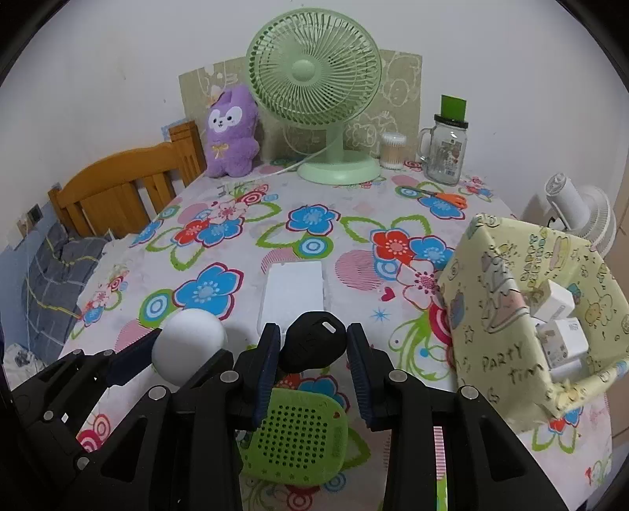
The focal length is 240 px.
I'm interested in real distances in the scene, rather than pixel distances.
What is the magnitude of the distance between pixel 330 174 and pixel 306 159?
7.7 cm

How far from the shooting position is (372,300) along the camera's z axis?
0.754 feet

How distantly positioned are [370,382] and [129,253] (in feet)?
1.365

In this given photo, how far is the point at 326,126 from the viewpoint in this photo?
0.350 m

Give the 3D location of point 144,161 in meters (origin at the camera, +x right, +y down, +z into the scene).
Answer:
(-0.495, -0.319, 0.535)

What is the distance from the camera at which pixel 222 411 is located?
60mm

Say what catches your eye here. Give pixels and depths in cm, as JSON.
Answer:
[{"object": "flowered tablecloth", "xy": [117, 275], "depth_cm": 28.3}, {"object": "black key fob", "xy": [315, 346], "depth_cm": 11.3}, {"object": "yellow paper box", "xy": [503, 314], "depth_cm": 10.7}, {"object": "flat white box", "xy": [293, 295], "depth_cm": 20.4}, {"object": "green perforated pouch", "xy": [301, 436], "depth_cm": 13.7}]

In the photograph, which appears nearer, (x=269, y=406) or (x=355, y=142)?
(x=269, y=406)

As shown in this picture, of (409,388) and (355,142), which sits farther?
(355,142)

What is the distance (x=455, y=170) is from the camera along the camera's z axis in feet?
1.287

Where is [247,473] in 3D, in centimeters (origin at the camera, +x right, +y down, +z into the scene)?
(-4.5, 13.8, 11.7)

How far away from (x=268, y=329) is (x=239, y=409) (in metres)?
0.048

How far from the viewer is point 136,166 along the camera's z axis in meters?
0.546

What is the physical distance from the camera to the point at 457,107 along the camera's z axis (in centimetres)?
31.5

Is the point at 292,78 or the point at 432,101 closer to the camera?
the point at 292,78

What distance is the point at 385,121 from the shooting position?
1.571ft

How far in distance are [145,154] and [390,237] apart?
2.265ft

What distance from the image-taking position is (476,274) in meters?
0.149
